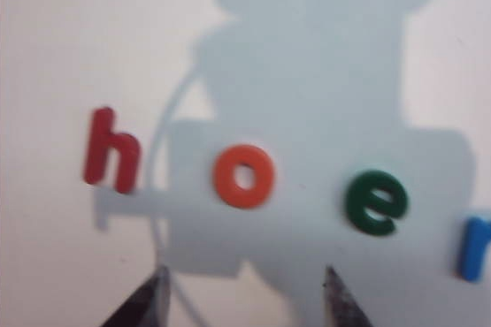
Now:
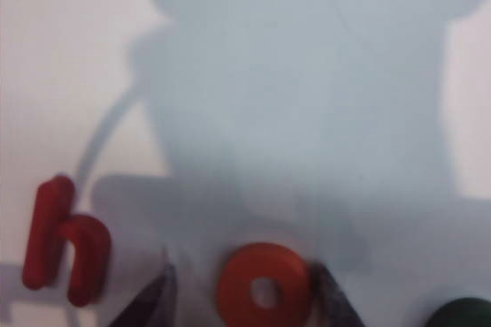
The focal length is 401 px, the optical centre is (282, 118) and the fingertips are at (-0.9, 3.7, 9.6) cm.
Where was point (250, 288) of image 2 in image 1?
[233, 170]
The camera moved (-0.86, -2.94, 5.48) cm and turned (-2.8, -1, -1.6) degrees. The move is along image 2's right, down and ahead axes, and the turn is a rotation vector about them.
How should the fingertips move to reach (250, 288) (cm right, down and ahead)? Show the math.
In image 1: (233, 170)
Lens distortion: small
With the camera's turn undone = (233, 170) rotated by (2.8, 1, 1.6) degrees = (239, 149)
Disparity in y = 149 - 288 = -139 px
Pixels from centre = 149 - 118 = 31 px
Depth = (focal length × move down - pixels from centre × move ahead) / disparity = (401 × (-2.94) - 31 × 5.48) / (-139) = (-1178.94 - 169.88) / (-139) = -1348.82 / (-139) = 9.7 cm
Right of the camera = (x - centre x) × depth / focal length = (250 - 282) × 9.7 / 401 = -0.8 cm
Down from the camera = (y - centre y) × depth / focal length = (288 - 118) × 9.7 / 401 = 4.1 cm
Offset = (right, down, depth) - fingertips = (-0.8, 4.1, 9.7) - (-0.9, 3.7, 9.6) = (0.1, 0.4, 0.1) cm
Is that point where the fingertips would close? yes
